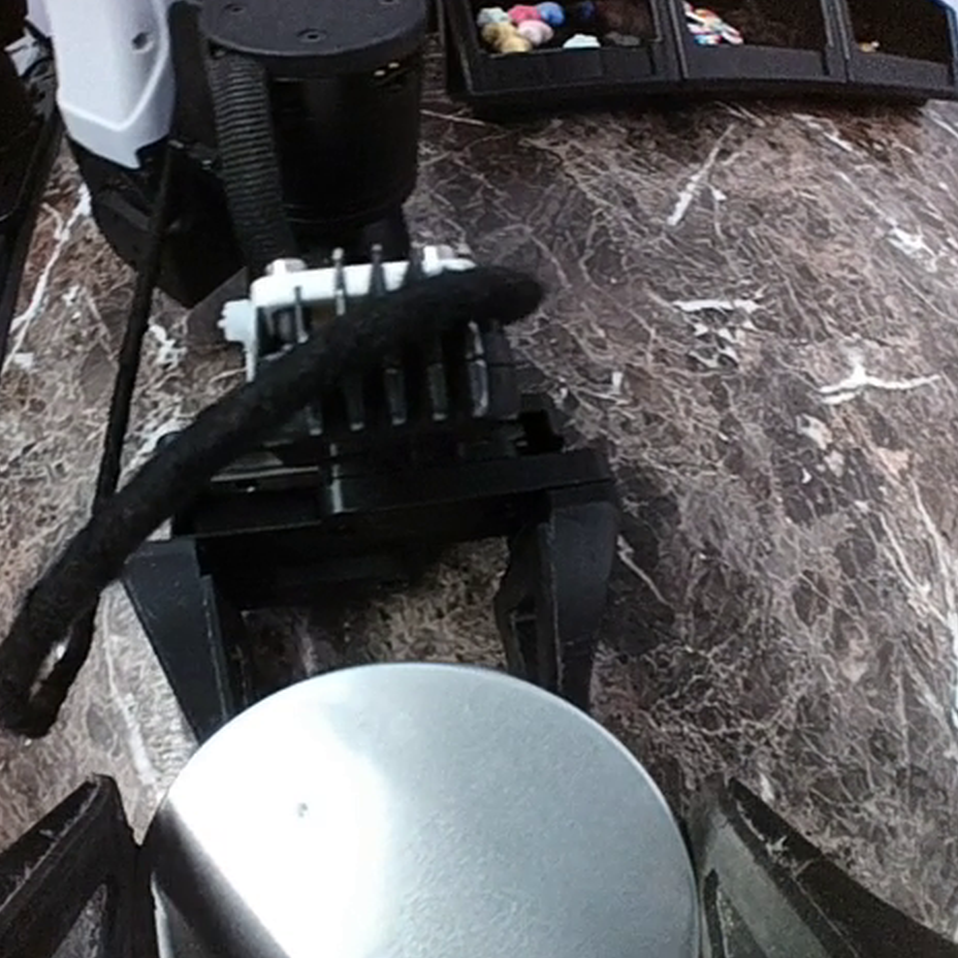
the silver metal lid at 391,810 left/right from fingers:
0.1 inches left
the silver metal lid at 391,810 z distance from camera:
3.6 inches
